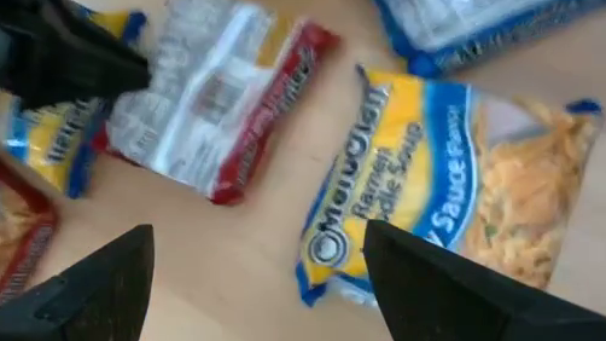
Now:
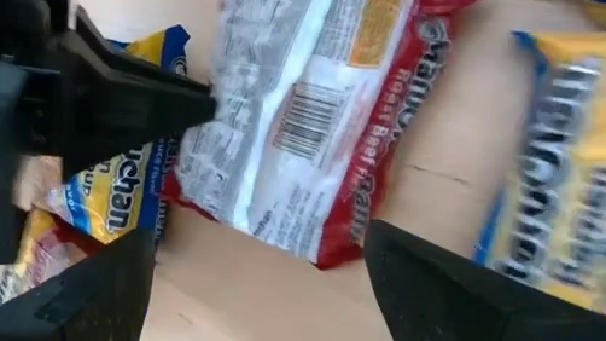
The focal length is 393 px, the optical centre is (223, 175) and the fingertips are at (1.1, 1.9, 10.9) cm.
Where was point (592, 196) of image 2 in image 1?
[378, 165]
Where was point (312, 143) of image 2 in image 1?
[219, 114]
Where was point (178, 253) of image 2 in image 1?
[95, 195]
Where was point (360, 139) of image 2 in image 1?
[251, 115]
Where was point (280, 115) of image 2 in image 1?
[200, 91]
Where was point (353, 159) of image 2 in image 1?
[245, 128]
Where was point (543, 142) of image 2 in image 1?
[359, 130]
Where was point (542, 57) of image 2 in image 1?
[366, 80]
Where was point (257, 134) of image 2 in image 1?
[182, 102]
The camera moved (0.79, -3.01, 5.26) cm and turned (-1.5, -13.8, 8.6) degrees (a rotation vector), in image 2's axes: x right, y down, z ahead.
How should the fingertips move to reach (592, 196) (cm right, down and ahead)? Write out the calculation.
Match in image 1: (378, 165)
Lens distortion: small
Without the rotation = (378, 165) rotated by (1.5, 13.8, -8.6) degrees = (497, 118)
Parallax in x = 497 - 592 = -95 px
Pixels from centre = 497 - 223 = 274 px
Depth = (focal length * move right - pixels from centre * move ahead) / parallax = (393 * 0.79 - 274 * 5.26) / (-95) = (310.47 - 1441.24) / (-95) = -1130.77 / (-95) = 11.9 cm
Right of the camera = (x - centre x) * depth / focal length = (592 - 223) * 11.9 / 393 = 11.2 cm
Down from the camera = (y - centre y) * depth / focal length = (196 - 175) * 11.9 / 393 = 0.6 cm
From the fingertips = (right, down, depth) - fingertips = (11.2, 0.6, 11.9) - (1.1, 1.9, 10.9) = (10.1, -1.3, 1.0) cm
If I closed now, would that point be between the fingertips? no
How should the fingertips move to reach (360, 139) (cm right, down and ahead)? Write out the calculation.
Match in image 1: (251, 115)
Lens distortion: small
Without the rotation = (251, 115) rotated by (1.5, 13.8, -8.6) degrees = (339, 90)
Parallax in y = 90 - 139 = -49 px
Pixels from centre = 90 - 175 = -85 px
Depth = (focal length * move down - pixels from centre * move ahead) / parallax = (393 * (-3.01) - (-85) * 5.26) / (-49) = (-1182.93 - (-447.1)) / (-49) = -735.83 / (-49) = 15.0 cm
Right of the camera = (x - centre x) * depth / focal length = (360 - 223) * 15.0 / 393 = 5.2 cm
Down from the camera = (y - centre y) * depth / focal length = (139 - 175) * 15.0 / 393 = -1.4 cm
From the fingertips = (right, down, depth) - fingertips = (5.2, -1.4, 15.0) - (1.1, 1.9, 10.9) = (4.1, -3.3, 4.1) cm
If I closed now, would that point be between the fingertips? no
